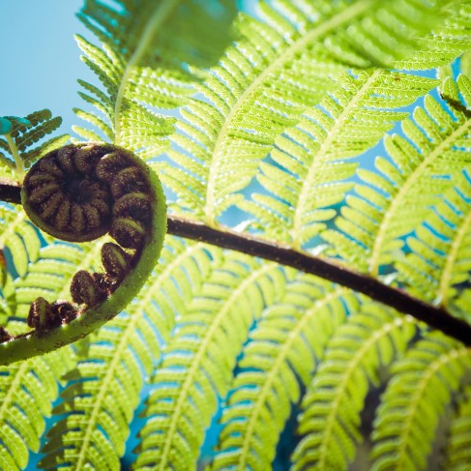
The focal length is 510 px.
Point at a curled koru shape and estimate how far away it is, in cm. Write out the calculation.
Location: (91, 214)
Edges: (70, 320), (99, 144)
Apparent span = √((99 − 70)² + (320 − 144)²) = 178 px
Physical span ≈ 8.5 cm
Distance from the camera = focal length × physical span ÷ apparent span = 510 × 8.5 ÷ 178 = 24.4 cm
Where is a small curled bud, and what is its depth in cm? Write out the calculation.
Location: (50, 313)
Edges: (27, 316), (77, 310)
Apparent span = √((77 − 27)² + (316 − 310)²) = 50 px
Physical span ≈ 2.3 cm
Distance from the camera = focal length × physical span ÷ apparent span = 510 × 2.3 ÷ 50 = 23.5 cm
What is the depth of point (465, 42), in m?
0.26
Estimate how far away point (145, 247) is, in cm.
23.6
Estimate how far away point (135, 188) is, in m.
0.24
